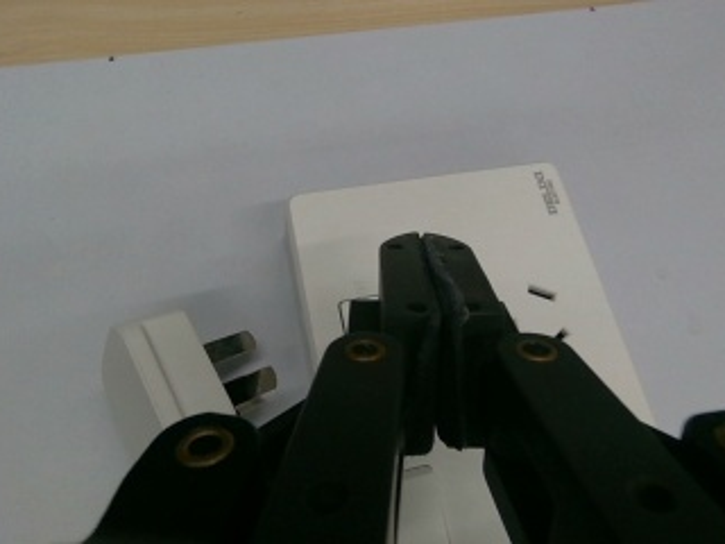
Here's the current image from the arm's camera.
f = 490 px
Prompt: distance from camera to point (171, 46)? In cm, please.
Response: 20.4 centimeters.

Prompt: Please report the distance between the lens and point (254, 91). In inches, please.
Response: 7.0 inches.

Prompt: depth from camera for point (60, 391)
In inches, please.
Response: 5.4 inches.

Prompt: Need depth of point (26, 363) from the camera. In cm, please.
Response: 13.9 centimeters.

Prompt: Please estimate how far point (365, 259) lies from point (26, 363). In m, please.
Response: 0.099 meters.

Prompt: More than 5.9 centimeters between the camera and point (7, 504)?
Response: Yes.

